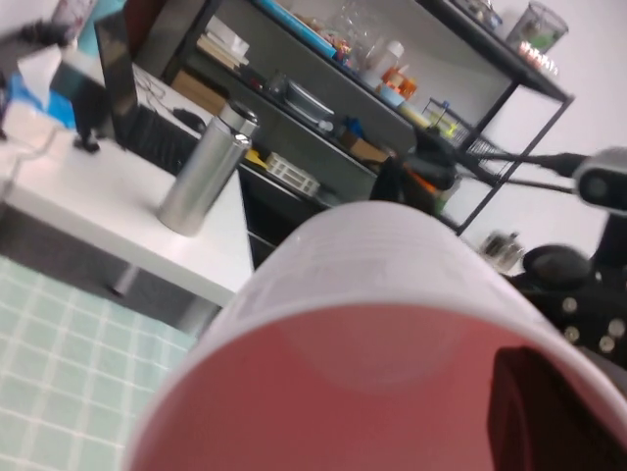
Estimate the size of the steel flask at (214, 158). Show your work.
True size ≈ 25.2 cm
Edge pixels: (172, 230), (245, 107)
Apparent size = √((245 - 172)² + (230 - 107)²) = 143 px
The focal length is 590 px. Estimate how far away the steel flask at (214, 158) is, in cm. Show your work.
Depth = focal length × true size / apparent size = 590 × 25.2 / 143 = 104.0 cm
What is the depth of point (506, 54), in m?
2.587
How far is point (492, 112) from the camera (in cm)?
289.6
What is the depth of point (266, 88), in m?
2.586
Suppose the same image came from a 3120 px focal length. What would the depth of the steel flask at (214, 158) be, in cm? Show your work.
Depth = focal length × true size / apparent size = 3120 × 25.2 / 143 = 549.8 cm
